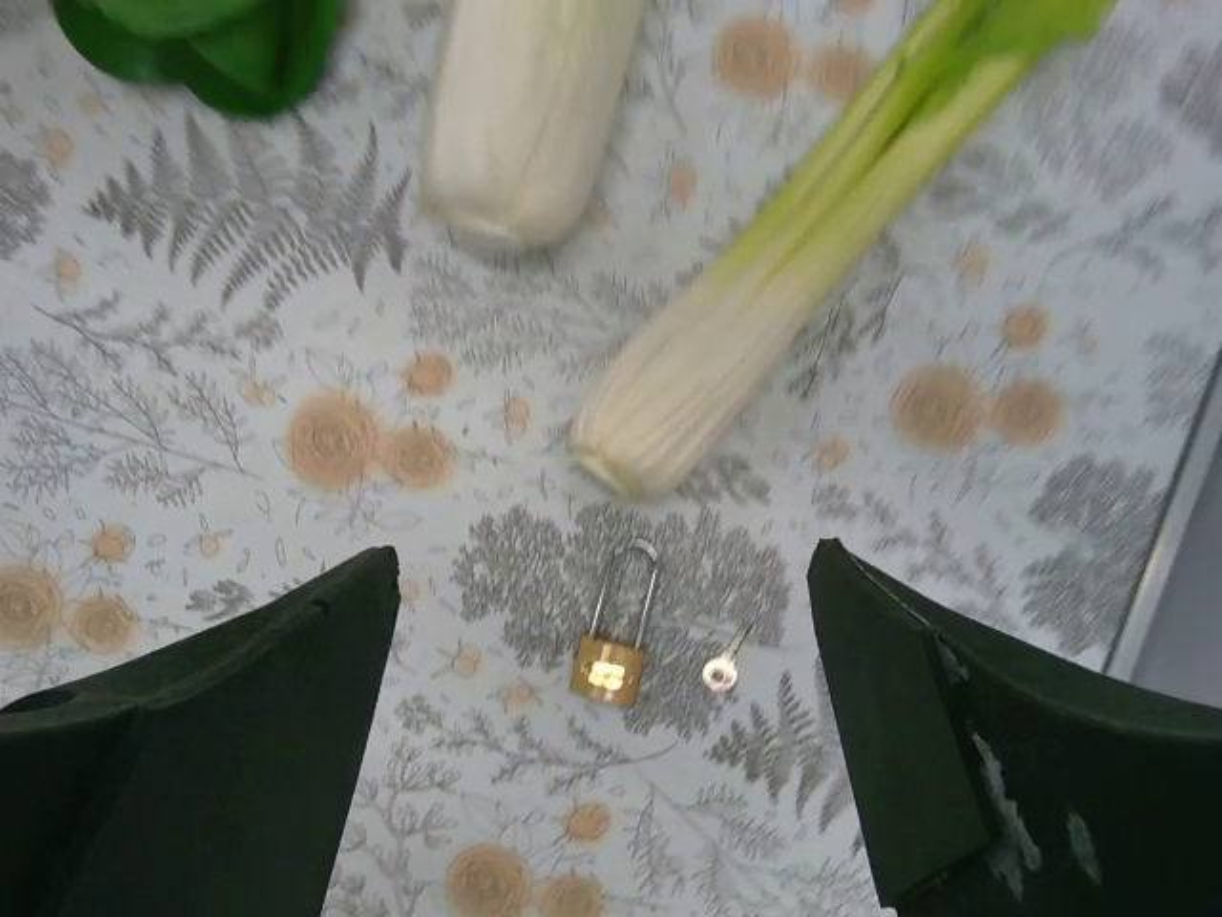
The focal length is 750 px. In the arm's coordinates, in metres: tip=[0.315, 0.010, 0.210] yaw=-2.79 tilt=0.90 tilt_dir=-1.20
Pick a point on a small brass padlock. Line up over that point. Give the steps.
Small brass padlock: at (608, 667)
Where the gripper would land: (621, 521)
Offset right in the image ≈ -0.006 m
Offset up in the image ≈ -0.065 m
Image right, in the arm's axes = (cos(yaw), sin(yaw)) = (cos(-2.79), sin(-2.79)) = (-0.939, -0.344)
Image up, in the arm's axes = (-sin(yaw), cos(yaw)) = (0.344, -0.939)
Move = offset right × image right + offset up × image up = -0.006 × (-0.939, -0.344) + (-0.065) × (0.344, -0.939) = (-0.017, 0.063) m
New position = tip + move = (0.315, 0.010) + (-0.017, 0.063) = (0.298, 0.073) m
Distance to move = √((-0.017)² + 0.063²) = 0.065 m
Already lined up (within 0.02 m)? 0.065 ≥ 0.02, so no
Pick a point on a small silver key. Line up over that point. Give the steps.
Small silver key: at (718, 673)
Where the gripper would land: (621, 521)
Offset right in the image ≈ 0.045 m
Offset up in the image ≈ -0.070 m
Image right, in the arm's axes = (cos(yaw), sin(yaw)) = (cos(-2.79), sin(-2.79)) = (-0.939, -0.344)
Image up, in the arm's axes = (-sin(yaw), cos(yaw)) = (0.344, -0.939)
Move = offset right × image right + offset up × image up = 0.045 × (-0.939, -0.344) + (-0.070) × (0.344, -0.939) = (-0.066, 0.050) m
New position = tip + move = (0.315, 0.010) + (-0.066, 0.050) = (0.249, 0.060) m
Distance to move = √((-0.066)² + 0.050²) = 0.083 m
Already lined up (within 0.02 m)? 0.083 ≥ 0.02, so no
